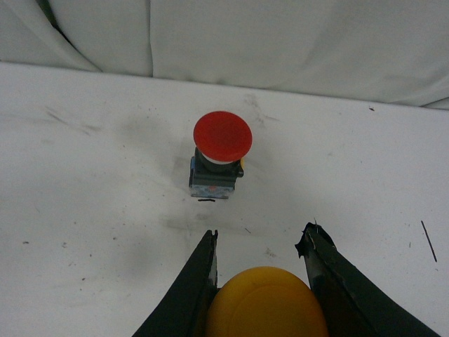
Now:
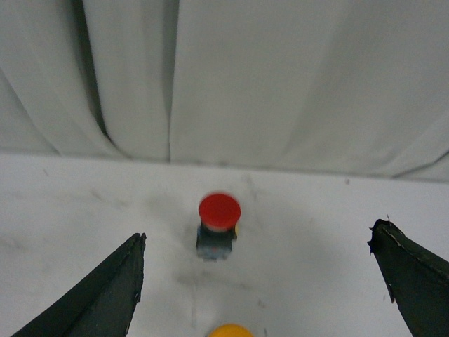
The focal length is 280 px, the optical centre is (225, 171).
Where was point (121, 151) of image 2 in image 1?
[85, 58]
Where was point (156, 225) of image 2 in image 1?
[136, 157]
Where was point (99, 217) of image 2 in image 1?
[62, 146]
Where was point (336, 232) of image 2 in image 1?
[358, 168]
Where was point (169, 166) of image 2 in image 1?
[151, 83]
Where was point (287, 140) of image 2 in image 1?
[311, 46]
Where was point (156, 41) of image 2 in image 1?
out of view
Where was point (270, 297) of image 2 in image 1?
[280, 244]
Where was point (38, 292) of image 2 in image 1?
out of view
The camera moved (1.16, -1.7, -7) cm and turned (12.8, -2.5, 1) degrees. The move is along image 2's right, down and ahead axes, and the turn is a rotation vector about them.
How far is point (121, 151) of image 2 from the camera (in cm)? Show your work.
Match in image 1: (85, 58)
Lens distortion: small
With the camera's turn undone = (85, 58) rotated by (-12.8, 2.5, -1) degrees = (106, 129)
Shift in y = 129 - 151 = -22 px
Pixels from centre = 129 - 171 = -42 px
Depth = (focal length * move down - pixels from centre * move ahead) / shift = (280 * (-1.7) - (-42) * (-7)) / (-22) = (-476 - 294) / (-22) = -770 / (-22) = 35.0 cm
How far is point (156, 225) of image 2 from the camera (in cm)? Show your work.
Match in image 1: (136, 157)
Lens distortion: small
With the camera's turn undone = (136, 157) rotated by (-12.8, 2.5, -1) degrees = (148, 221)
Shift in x = 148 - 156 = -8 px, too small to triangulate
Depth ≈ 31.5 cm
